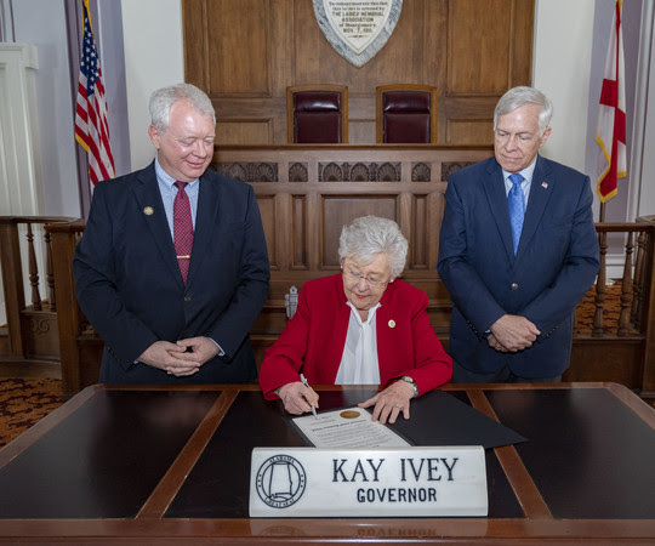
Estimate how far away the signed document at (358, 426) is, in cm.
139.5
